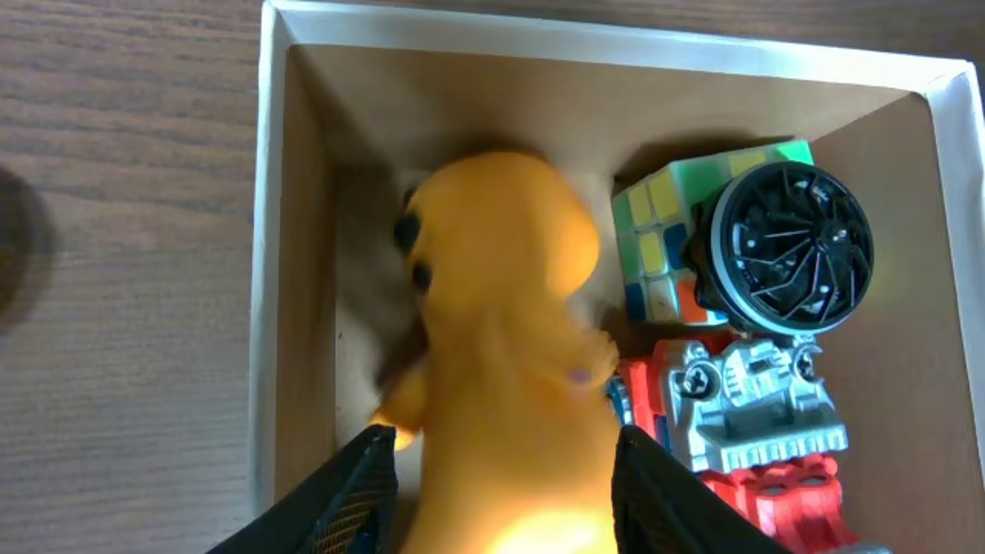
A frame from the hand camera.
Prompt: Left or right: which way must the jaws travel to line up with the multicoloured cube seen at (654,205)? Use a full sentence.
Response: With the gripper as reference, the multicoloured cube seen at (654,205) sits to the right.

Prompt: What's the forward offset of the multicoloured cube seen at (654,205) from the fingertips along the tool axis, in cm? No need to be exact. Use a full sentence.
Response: The multicoloured cube seen at (654,205) lies ahead of the gripper tips, along the gripper axis, by 10cm.

